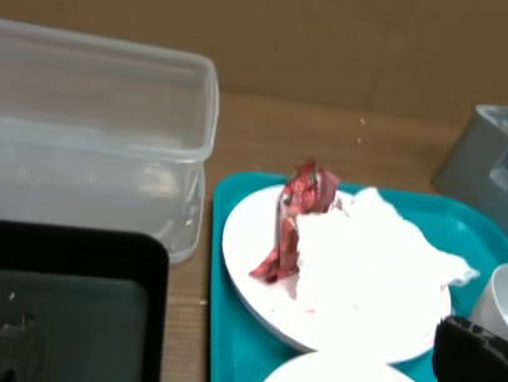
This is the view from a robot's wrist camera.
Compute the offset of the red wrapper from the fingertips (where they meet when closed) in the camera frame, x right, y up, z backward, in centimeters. (6.4, 3.4, -27.3)
